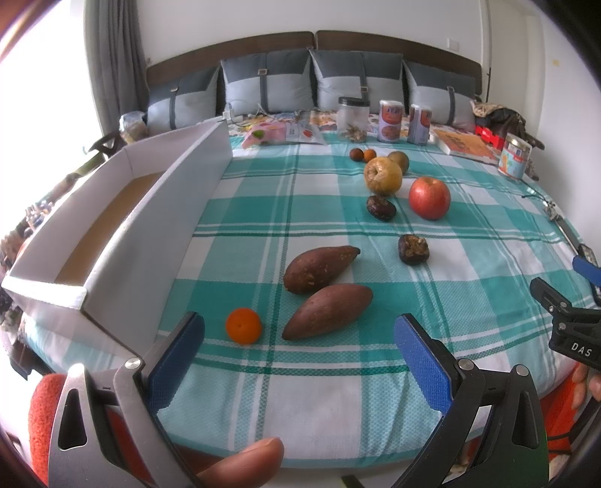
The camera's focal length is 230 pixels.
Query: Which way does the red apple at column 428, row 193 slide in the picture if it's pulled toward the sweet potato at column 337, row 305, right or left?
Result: Left
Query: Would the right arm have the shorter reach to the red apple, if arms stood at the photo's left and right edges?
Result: Yes
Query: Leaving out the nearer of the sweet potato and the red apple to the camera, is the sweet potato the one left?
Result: No
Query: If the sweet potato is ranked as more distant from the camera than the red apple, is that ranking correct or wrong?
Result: Wrong
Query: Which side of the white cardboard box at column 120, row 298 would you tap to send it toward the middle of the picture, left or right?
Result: Left
